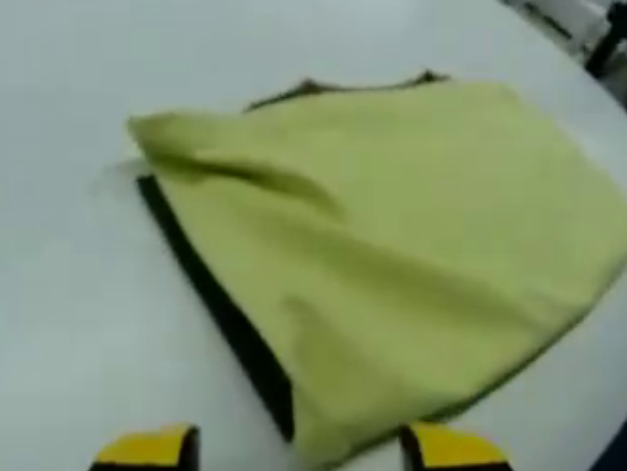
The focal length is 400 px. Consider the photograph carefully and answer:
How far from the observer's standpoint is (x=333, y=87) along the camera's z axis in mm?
284

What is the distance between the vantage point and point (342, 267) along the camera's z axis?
0.631ft

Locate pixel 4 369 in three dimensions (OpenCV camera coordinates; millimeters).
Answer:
(-130, 55, 125)

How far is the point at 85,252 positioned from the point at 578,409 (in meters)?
0.272

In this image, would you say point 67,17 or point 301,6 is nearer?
point 67,17

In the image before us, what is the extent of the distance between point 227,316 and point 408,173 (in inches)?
5.75

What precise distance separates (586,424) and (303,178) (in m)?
0.212

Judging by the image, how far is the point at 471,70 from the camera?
0.373 meters

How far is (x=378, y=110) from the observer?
0.275m

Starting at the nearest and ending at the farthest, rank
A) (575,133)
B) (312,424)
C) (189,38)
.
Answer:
1. (312,424)
2. (189,38)
3. (575,133)

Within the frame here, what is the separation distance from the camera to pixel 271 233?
196mm

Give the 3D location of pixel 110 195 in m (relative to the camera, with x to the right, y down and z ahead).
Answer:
(-0.104, -0.022, 0.188)

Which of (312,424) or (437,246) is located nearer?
(312,424)

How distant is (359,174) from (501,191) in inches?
4.29

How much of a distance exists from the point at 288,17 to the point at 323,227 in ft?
0.839

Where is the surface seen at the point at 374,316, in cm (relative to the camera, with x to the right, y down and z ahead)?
(2.9, 3.7, 18.2)

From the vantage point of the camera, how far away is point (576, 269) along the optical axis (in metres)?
0.237

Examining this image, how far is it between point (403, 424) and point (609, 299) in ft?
0.638

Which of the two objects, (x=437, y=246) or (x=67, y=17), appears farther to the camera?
(x=67, y=17)

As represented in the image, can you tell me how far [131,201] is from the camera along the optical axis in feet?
0.622

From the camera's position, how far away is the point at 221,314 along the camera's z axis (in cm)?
16.6

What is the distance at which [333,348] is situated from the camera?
0.166 metres

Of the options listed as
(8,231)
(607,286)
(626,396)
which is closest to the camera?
(8,231)
